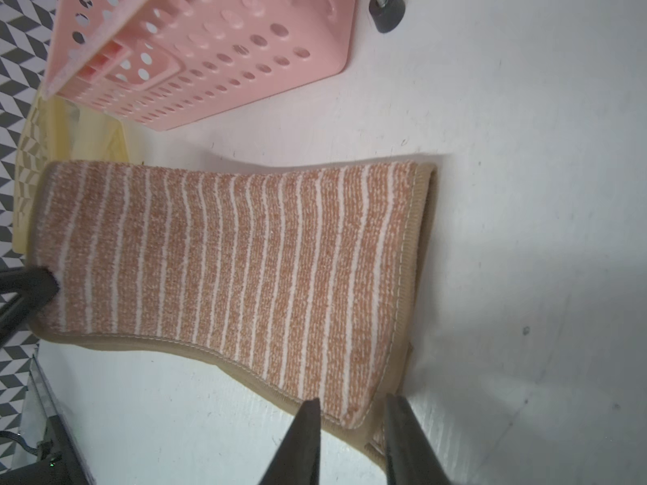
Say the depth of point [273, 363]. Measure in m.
0.137 metres

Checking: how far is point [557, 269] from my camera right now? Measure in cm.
9.0 centimetres

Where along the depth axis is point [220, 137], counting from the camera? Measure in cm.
20.7 centimetres

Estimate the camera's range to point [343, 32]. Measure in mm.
135 millimetres

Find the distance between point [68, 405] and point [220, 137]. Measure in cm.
37.2 centimetres

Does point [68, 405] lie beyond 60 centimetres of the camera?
No

